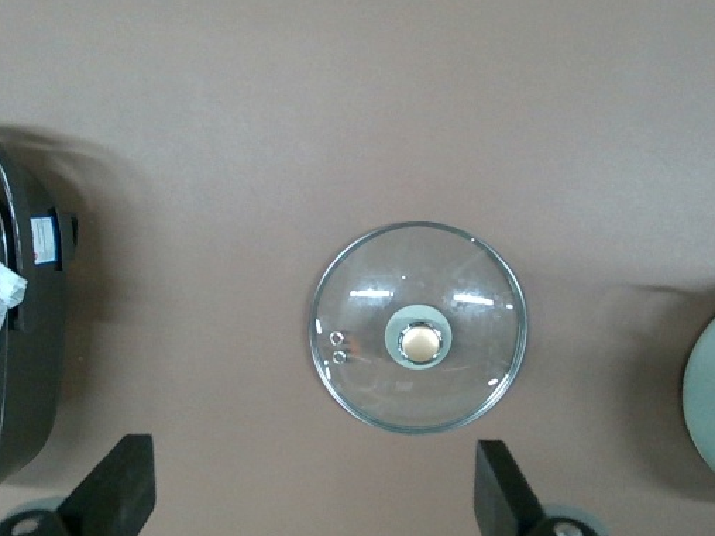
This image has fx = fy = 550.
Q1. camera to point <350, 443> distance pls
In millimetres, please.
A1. 636

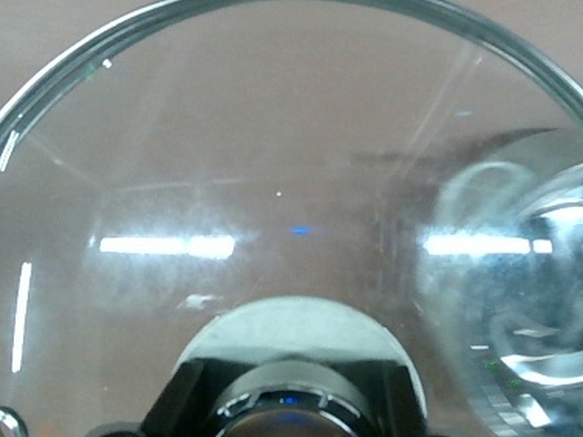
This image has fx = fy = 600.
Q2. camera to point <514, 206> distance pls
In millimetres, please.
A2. 221

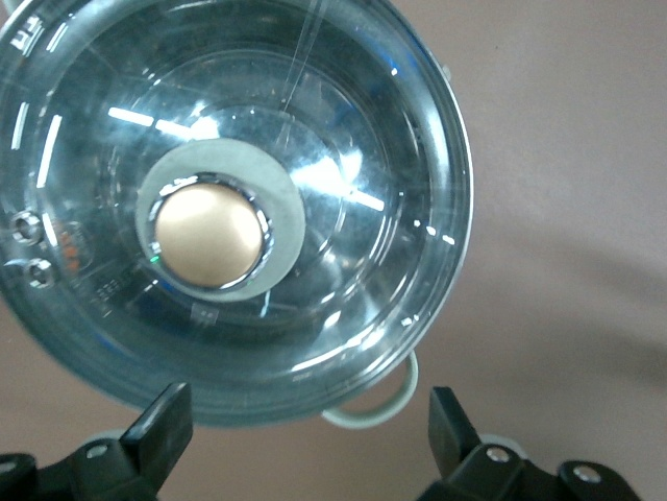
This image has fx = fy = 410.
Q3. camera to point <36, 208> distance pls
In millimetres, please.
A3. 201

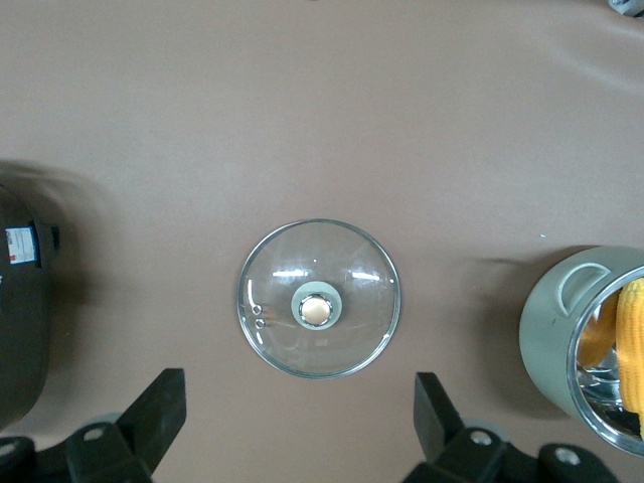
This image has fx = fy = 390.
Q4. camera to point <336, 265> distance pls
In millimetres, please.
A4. 581

